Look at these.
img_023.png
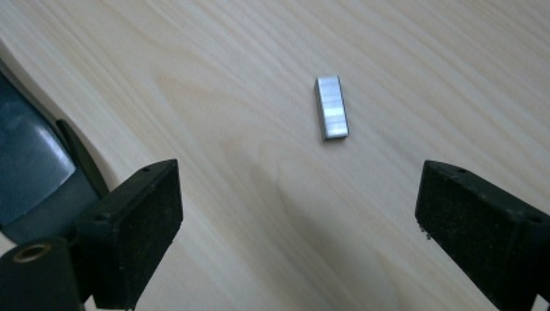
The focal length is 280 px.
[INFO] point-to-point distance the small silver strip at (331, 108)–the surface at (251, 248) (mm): 85
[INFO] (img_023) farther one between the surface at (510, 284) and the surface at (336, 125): surface at (336, 125)
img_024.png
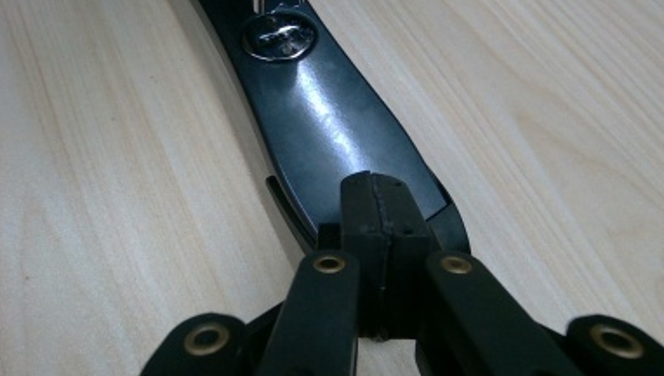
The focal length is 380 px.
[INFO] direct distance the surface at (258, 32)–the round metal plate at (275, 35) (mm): 6
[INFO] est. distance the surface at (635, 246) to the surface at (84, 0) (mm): 236
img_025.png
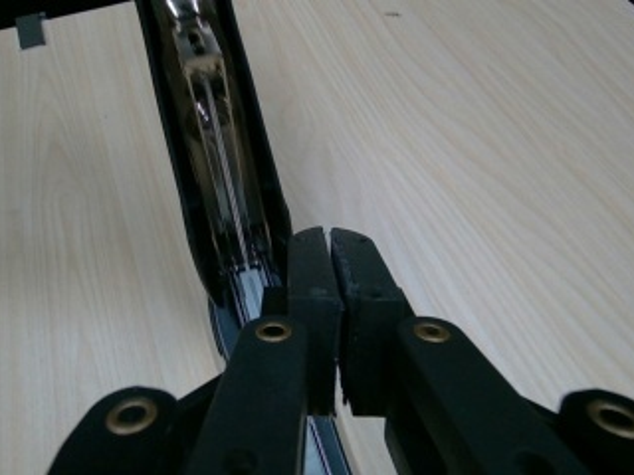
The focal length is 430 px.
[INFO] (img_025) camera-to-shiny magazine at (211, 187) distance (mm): 174
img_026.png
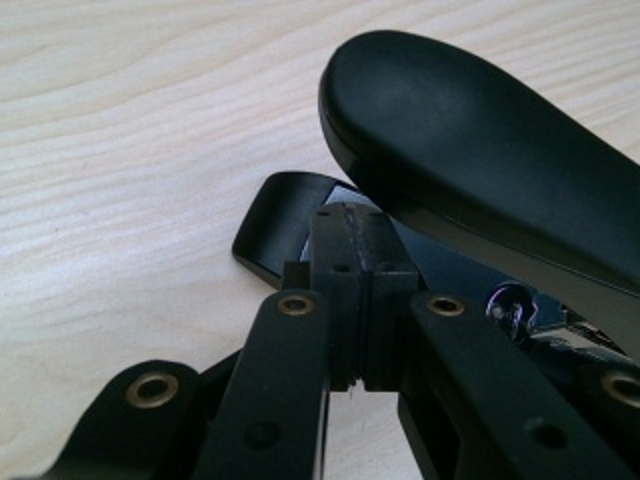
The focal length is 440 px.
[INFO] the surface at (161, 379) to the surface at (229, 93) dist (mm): 153
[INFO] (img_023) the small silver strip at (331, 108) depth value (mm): 151
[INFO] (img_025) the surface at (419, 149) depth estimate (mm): 323
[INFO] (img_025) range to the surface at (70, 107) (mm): 326
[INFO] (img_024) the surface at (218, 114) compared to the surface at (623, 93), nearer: surface at (218, 114)
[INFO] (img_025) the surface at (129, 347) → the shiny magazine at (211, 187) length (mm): 124
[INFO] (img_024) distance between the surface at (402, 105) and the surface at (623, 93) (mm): 107
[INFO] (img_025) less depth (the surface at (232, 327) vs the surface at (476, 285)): surface at (232, 327)
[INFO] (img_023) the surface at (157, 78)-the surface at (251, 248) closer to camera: surface at (251, 248)
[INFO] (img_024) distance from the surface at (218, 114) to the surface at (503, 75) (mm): 122
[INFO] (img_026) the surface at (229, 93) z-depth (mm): 189
